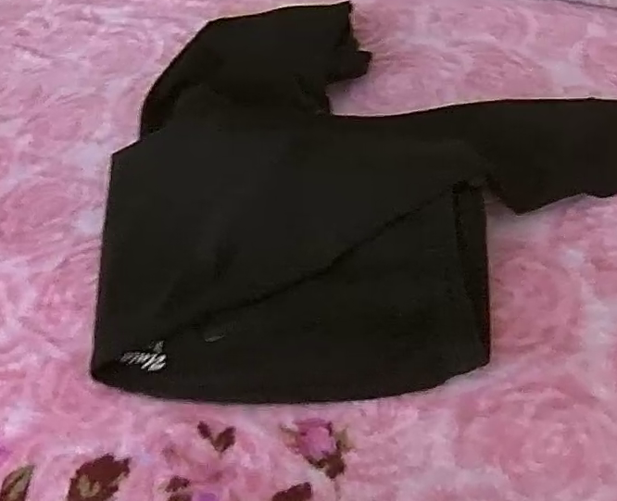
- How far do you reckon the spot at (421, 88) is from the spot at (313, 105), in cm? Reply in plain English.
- In the real scene, the spot at (421, 88) and the spot at (313, 105) are separated by 12.2 cm, point to point.
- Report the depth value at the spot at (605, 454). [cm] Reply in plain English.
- The spot at (605, 454) sits 42.3 cm from the camera.
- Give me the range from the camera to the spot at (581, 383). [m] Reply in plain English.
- In this image, the depth of the spot at (581, 383) is roughly 0.465 m.
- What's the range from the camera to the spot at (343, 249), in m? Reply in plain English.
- In camera coordinates, the spot at (343, 249) has a depth of 0.548 m.
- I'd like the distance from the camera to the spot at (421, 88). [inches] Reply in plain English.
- From the viewpoint of this photo, the spot at (421, 88) is 29.0 in away.
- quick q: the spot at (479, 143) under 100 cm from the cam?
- yep
